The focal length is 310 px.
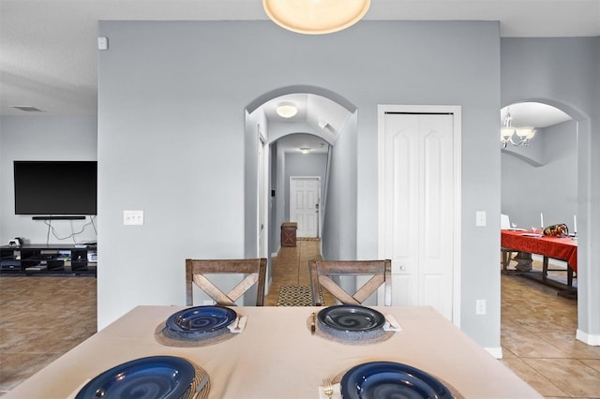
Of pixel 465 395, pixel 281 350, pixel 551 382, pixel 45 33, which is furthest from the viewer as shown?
pixel 45 33

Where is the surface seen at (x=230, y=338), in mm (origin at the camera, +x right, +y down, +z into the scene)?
(-251, 500, 1119)

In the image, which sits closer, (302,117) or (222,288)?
(222,288)

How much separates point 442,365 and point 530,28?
2.90m

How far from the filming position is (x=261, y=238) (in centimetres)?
402

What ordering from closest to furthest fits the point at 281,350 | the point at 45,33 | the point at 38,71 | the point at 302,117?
the point at 281,350 < the point at 45,33 < the point at 38,71 < the point at 302,117

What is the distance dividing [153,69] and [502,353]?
3641mm

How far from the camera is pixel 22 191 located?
17.4 feet

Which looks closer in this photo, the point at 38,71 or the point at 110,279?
the point at 110,279

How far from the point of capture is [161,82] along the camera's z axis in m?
2.47

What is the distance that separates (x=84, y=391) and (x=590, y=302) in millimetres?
3757

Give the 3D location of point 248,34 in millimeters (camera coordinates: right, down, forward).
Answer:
(-405, -1312, 2469)

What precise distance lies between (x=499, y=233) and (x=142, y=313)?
8.31 feet

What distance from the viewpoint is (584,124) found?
2.86 m

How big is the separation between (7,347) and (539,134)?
8.88 meters

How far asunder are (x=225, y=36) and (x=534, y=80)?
2700 millimetres

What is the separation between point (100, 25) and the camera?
246 cm

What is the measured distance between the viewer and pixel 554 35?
2.68 m

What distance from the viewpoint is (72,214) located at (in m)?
5.36

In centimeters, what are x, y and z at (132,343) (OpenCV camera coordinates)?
(-59, 50, 109)

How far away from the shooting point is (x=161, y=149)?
248 cm

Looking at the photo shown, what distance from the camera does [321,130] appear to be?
5004 millimetres
